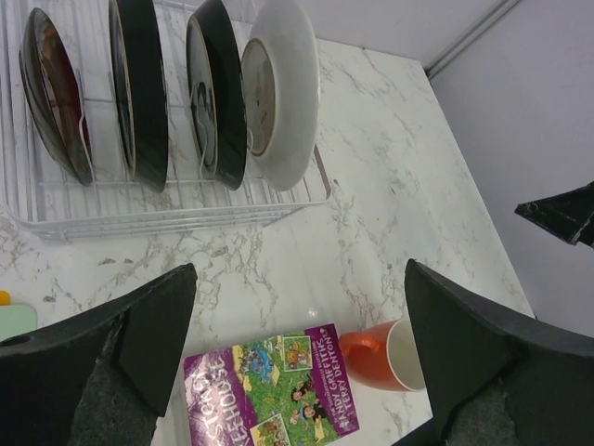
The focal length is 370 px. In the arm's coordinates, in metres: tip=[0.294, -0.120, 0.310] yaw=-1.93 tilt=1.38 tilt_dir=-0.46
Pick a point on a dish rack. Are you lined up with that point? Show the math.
Dish rack: pixel (46, 202)
Spot straight below the gripper: (168, 355)
Offset right in the picture: about -0.148 m
Offset up in the picture: about 0.142 m
Picture right, in the arm's axes = (cos(yaw), sin(yaw)) = (cos(-1.93), sin(-1.93)) = (-0.352, -0.936)
Picture up, in the arm's axes = (-sin(yaw), cos(yaw)) = (0.936, -0.352)
Move = offset right * picture right + offset up * picture up = -0.148 * (-0.352, -0.936) + 0.142 * (0.936, -0.352) = (0.185, 0.089) m
New position = tip + move = (0.294, -0.120) + (0.185, 0.089) = (0.479, -0.031) m
Length of the move = sqrt(0.185^2 + 0.089^2) = 0.205 m
Lined up (within 0.02 m)? 0.205 >= 0.02, so no
